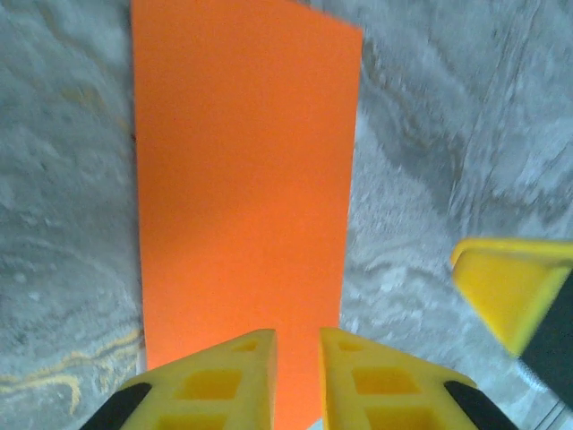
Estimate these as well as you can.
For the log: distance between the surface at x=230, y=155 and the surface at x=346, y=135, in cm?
roughly 5.9 cm
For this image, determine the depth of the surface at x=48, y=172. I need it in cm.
9.9 cm.
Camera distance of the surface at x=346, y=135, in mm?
161 mm from the camera.
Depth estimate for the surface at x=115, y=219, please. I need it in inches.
I'd say 4.4 in.
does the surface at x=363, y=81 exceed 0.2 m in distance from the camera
no
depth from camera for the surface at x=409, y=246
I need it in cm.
That's 21.1 cm.
